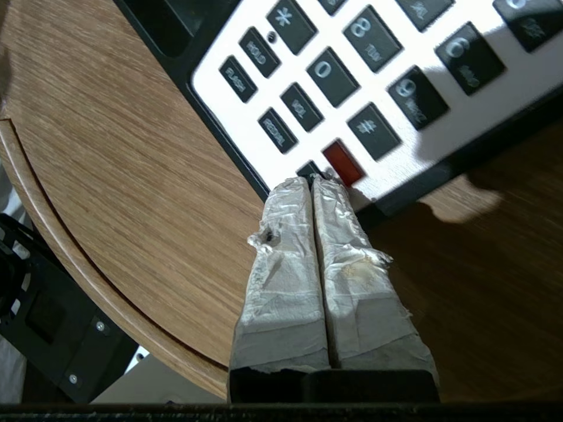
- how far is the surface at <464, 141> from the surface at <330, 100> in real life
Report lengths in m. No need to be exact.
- Estimated: 0.04m.
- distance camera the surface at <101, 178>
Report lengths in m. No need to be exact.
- Approximately 0.21m.
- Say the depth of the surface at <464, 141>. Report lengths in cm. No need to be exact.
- The surface at <464, 141> sits about 10cm away.
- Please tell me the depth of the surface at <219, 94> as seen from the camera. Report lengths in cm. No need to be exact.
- I'd estimate 13cm.
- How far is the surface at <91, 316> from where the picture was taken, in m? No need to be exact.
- Roughly 0.46m from the viewpoint.
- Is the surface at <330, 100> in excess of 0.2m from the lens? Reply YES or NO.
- NO
